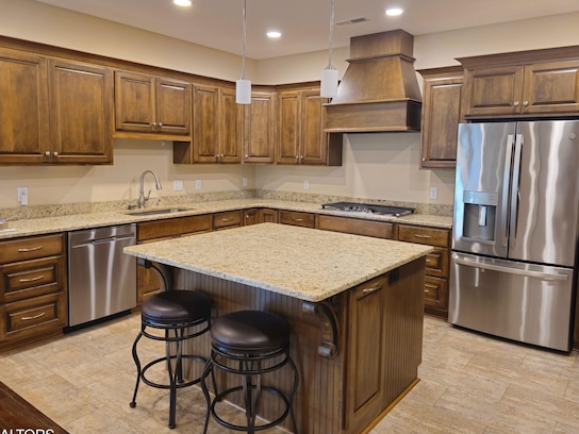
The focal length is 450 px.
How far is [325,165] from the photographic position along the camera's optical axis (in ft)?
17.2

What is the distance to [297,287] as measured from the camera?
6.41ft

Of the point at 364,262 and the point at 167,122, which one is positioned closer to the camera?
the point at 364,262

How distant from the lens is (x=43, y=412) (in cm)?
265

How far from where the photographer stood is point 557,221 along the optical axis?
344 cm

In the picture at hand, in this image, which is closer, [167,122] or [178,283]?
[178,283]

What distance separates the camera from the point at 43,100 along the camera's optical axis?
3.58 m

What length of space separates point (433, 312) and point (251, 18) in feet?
10.8

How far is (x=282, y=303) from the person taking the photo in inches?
95.6

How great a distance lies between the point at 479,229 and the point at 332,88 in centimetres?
200

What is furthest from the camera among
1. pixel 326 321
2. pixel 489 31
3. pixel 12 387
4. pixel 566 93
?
pixel 489 31

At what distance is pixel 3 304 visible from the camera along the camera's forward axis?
3299mm

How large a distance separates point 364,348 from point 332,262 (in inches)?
19.0

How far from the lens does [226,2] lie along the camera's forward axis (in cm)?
370

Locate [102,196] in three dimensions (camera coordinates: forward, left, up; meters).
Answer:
(4.44, 1.87, 0.21)

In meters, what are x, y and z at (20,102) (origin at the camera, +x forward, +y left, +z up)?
(3.45, 2.10, 0.90)

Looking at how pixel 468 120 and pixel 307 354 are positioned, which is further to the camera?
pixel 468 120

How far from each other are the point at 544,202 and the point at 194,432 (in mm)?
2989

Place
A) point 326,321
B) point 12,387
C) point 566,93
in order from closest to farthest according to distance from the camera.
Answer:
point 326,321, point 12,387, point 566,93

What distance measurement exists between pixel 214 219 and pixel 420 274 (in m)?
2.59

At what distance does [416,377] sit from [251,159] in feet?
11.2

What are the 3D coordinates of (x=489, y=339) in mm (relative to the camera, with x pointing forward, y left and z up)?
(3840, -1698, -1044)

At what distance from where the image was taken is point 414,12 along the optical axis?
3.88 m
